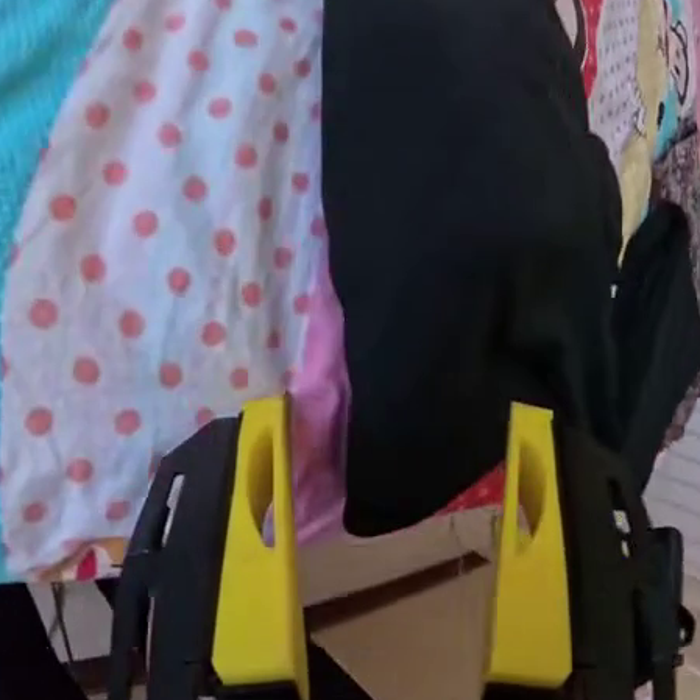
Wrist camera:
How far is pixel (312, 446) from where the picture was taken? About 17.0cm from the camera.
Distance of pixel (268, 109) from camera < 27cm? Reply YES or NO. YES
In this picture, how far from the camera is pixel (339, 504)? 18.6cm from the camera.
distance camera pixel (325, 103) About 15.2cm from the camera.
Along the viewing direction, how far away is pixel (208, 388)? 13.8cm or so.
